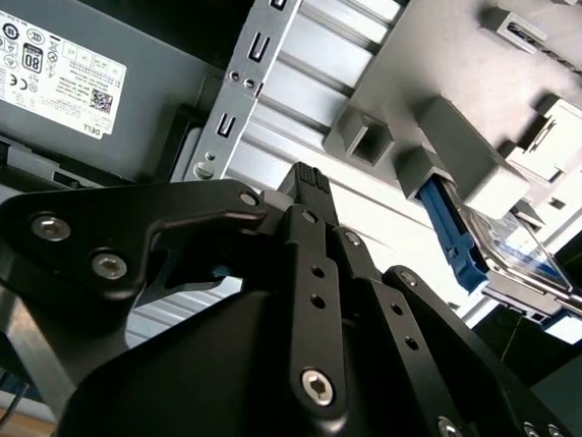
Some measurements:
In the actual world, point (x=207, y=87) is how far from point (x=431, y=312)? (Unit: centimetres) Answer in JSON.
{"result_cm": 14}
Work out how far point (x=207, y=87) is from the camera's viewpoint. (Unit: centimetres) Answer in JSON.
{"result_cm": 19}
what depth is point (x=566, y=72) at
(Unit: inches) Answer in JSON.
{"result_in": 13}
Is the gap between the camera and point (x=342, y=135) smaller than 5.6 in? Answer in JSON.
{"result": false}
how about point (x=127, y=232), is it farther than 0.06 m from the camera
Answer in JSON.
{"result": true}
